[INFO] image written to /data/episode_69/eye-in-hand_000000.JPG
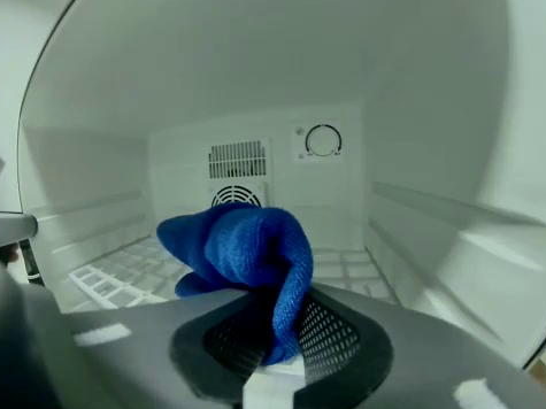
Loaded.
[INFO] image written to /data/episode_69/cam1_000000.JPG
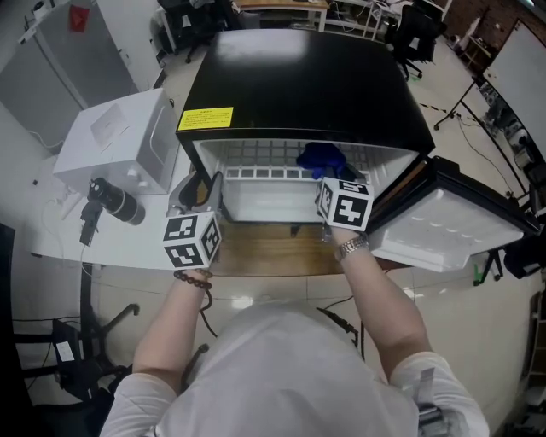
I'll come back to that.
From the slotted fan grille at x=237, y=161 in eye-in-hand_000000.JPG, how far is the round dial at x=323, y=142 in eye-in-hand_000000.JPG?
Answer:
~12.0 centimeters
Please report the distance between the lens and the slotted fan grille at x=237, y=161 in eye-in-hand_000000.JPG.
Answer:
~23.6 centimeters
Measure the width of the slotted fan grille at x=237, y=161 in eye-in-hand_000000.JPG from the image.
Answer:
~5.0 centimeters
